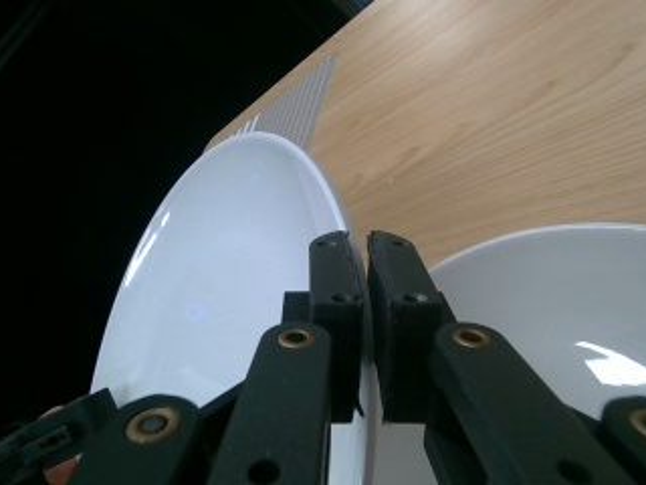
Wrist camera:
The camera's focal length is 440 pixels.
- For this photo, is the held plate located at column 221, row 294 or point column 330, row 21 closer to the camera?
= held plate located at column 221, row 294
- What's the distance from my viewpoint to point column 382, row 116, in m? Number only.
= 0.33
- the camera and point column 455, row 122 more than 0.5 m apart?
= no
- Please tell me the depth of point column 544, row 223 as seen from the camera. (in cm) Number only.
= 19
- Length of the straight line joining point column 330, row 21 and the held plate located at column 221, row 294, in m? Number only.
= 1.43
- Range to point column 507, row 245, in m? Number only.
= 0.16
